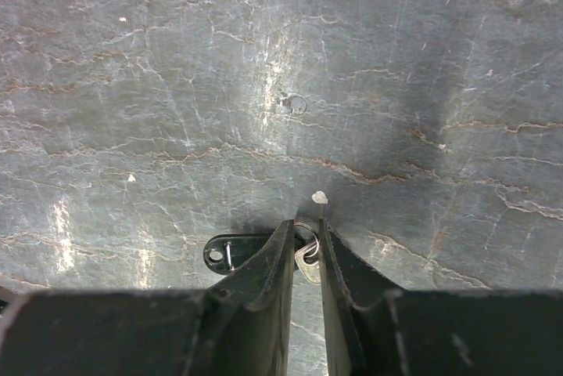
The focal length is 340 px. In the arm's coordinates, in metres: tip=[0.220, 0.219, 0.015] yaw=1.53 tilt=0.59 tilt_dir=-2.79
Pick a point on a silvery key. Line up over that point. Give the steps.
Silvery key: pixel (310, 256)
Where the gripper would land: (309, 223)
Gap right in the image ≈ 0.000 m
Gap up in the image ≈ -0.017 m
Image right, in the arm's axes = (cos(yaw), sin(yaw)) = (cos(1.53), sin(1.53)) = (0.041, 0.999)
Image up, in the arm's axes = (-sin(yaw), cos(yaw)) = (-0.999, 0.041)
Move = gap right × image right + gap up × image up = 0.000 × (0.041, 0.999) + (-0.017) × (-0.999, 0.041) = (0.017, -0.001) m
New position = tip + move = (0.220, 0.219) + (0.017, -0.001) = (0.237, 0.218) m
Length of the move = √(0.017² + (-0.001)²) = 0.017 m
Lined up already (within 0.02 m)? 0.017 < 0.02, so yes
